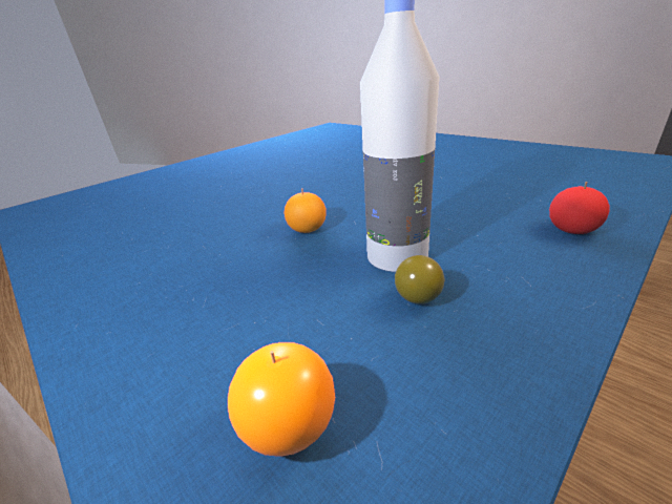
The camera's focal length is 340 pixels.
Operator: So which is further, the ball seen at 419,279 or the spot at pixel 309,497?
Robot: The ball seen at 419,279.
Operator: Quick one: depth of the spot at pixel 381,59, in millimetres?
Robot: 360 millimeters.
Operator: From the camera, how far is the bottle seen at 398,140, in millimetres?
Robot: 382 millimeters.
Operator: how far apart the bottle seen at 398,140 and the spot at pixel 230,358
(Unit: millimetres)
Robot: 296 millimeters.
